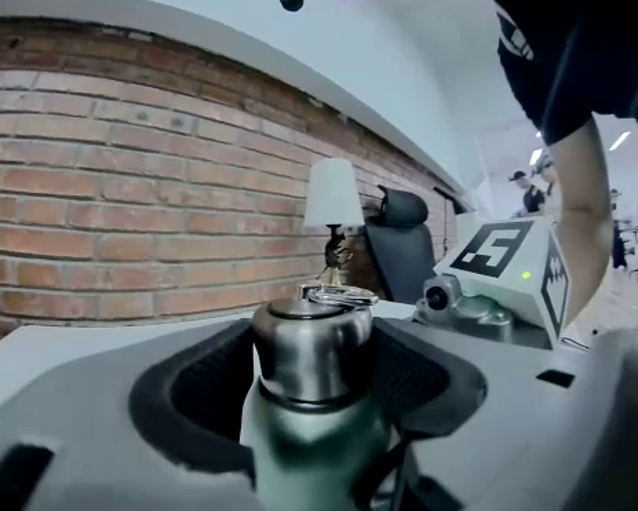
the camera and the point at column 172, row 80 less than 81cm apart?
Yep
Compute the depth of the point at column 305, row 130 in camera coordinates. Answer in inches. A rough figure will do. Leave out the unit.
25
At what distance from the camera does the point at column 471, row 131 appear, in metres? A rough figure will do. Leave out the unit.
2.07
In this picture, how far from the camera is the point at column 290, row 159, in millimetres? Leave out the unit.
593
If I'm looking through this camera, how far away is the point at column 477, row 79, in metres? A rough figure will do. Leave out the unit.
1.37
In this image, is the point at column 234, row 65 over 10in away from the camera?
Yep
